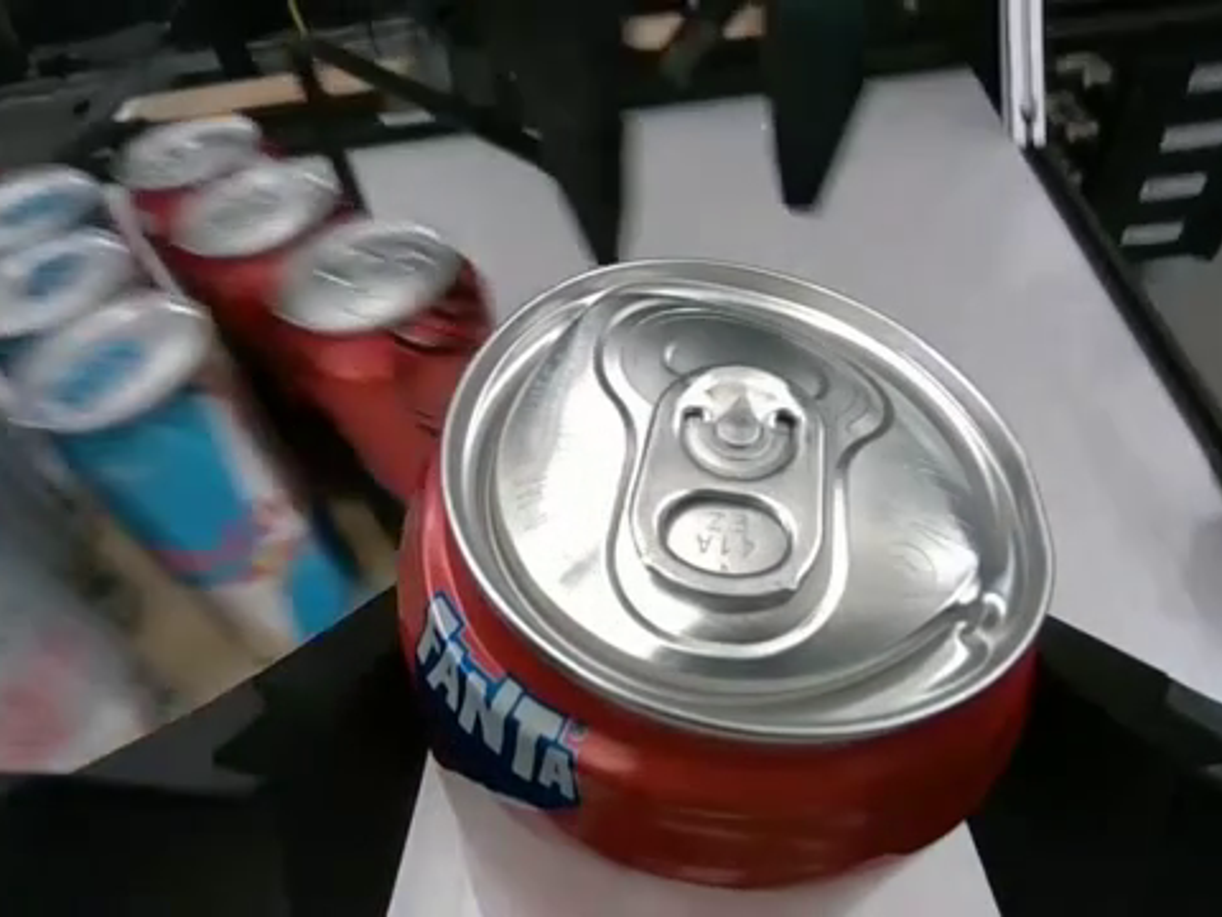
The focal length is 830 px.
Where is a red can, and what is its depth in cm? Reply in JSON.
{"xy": [726, 574], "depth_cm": 6.8}
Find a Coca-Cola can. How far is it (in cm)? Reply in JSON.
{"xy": [179, 154], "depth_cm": 31.4}
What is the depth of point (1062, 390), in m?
0.388
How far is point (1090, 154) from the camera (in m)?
0.646
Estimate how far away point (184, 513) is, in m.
0.225
